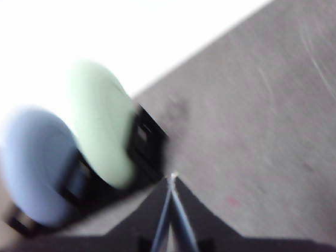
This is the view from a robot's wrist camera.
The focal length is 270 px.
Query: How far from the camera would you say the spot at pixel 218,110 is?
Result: Roughly 458 mm from the viewpoint.
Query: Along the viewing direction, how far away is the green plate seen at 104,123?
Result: Around 363 mm.
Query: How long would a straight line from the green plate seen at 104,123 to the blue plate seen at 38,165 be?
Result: 152 mm or so.
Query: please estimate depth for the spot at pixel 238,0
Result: I'd say 650 mm.
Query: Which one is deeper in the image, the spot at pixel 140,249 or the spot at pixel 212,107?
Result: The spot at pixel 212,107, by depth.
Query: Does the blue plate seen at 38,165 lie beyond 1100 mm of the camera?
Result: no
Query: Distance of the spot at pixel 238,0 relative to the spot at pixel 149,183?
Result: Around 490 mm.
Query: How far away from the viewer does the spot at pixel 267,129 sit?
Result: It's roughly 353 mm from the lens.
